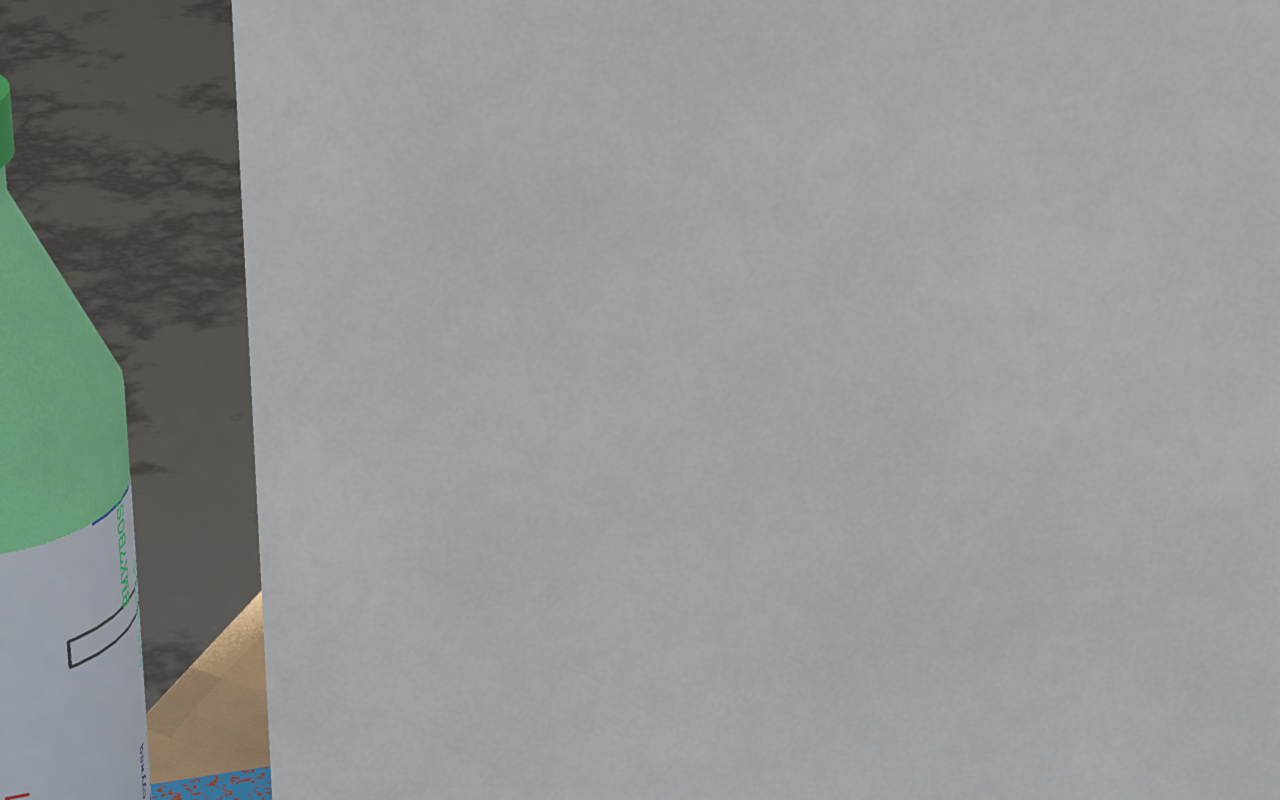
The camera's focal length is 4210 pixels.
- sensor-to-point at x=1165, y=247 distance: 541 mm
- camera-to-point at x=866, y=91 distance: 531 mm
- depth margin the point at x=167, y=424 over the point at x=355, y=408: 2099 mm
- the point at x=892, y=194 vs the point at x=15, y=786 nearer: The point at x=892, y=194
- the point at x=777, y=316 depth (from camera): 544 mm
